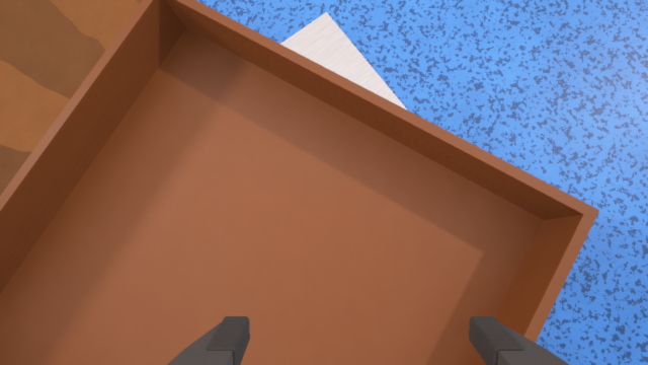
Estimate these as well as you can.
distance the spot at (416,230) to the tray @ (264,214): 3.8 inches.
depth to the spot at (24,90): 21.9 inches.
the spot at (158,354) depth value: 8.6 inches.
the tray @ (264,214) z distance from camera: 9.1 inches.
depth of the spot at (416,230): 8.7 inches.
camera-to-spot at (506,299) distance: 8.2 inches.
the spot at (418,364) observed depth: 8.2 inches.
